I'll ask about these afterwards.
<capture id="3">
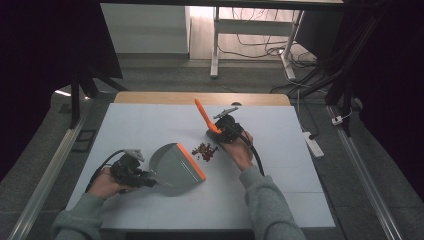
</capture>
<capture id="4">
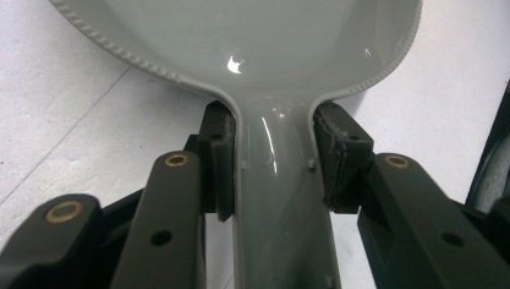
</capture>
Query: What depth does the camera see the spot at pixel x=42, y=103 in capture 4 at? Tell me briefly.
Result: 0.109 metres or so.
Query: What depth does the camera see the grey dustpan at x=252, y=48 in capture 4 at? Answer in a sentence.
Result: The camera is 0.128 metres from the grey dustpan at x=252, y=48 in capture 4.
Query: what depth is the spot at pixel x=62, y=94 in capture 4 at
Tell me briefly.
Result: 0.111 metres or so.
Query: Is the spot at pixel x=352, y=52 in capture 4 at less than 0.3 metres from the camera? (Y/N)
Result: Y.
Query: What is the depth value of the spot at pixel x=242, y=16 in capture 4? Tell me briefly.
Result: 0.129 metres or so.
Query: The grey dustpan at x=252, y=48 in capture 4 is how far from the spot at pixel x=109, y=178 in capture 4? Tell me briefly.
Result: Estimated: 0.087 metres.
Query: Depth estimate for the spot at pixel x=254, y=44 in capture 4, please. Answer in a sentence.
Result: The depth is 0.129 metres.
